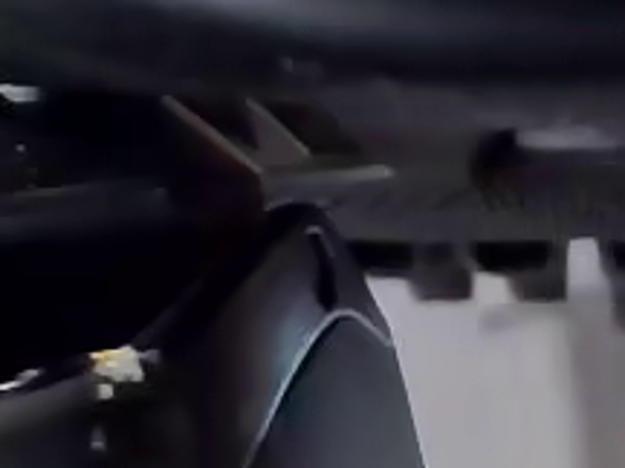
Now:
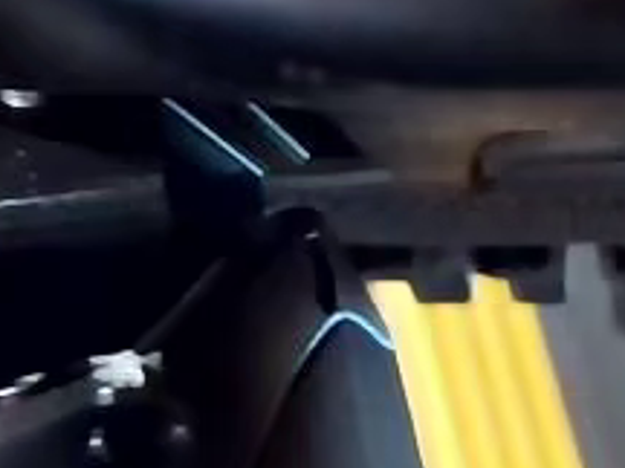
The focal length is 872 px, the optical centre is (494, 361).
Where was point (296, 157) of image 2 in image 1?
on the gripper
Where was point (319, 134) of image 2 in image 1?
on the gripper
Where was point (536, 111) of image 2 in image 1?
on the gripper
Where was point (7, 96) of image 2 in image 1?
on the gripper
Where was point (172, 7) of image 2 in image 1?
on the gripper
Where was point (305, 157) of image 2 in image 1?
on the gripper
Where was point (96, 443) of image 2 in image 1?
on the gripper
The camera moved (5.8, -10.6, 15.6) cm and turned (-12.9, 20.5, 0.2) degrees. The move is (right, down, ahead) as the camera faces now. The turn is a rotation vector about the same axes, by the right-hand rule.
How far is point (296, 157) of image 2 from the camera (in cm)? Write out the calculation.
Match in image 1: it moves with the camera, so can't triangulate
Estimated depth ≈ 6.9 cm
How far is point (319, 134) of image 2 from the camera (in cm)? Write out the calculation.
Match in image 1: it moves with the camera, so can't triangulate
Estimated depth ≈ 6.7 cm
